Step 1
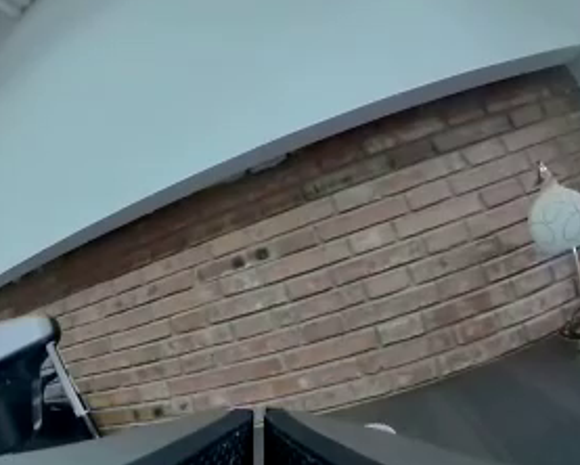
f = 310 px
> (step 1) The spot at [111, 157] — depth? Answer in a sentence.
Relative to the camera, the spot at [111, 157] sits at a depth of 821 millimeters.
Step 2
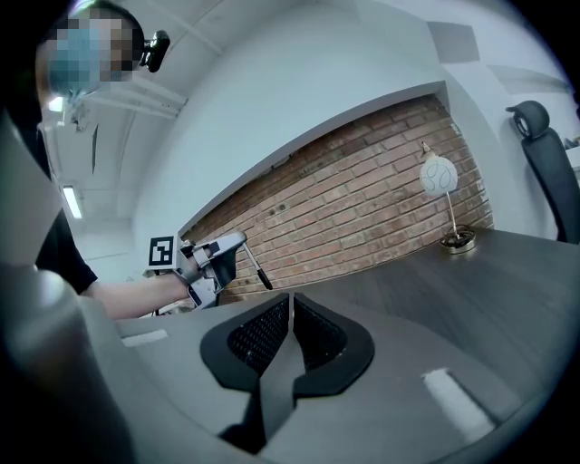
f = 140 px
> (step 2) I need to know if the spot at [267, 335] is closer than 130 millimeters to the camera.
Yes
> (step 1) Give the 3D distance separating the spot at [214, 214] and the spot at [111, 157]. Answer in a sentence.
A straight line from the spot at [214, 214] to the spot at [111, 157] would be 345 millimeters long.
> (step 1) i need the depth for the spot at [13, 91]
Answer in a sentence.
Looking through the camera, the spot at [13, 91] is about 990 millimeters away.
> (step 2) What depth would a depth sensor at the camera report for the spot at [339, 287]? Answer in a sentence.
Measured from the camera, the spot at [339, 287] is 541 millimeters away.
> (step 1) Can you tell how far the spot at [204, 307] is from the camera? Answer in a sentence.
The spot at [204, 307] lies at roughly 842 millimeters from the camera.
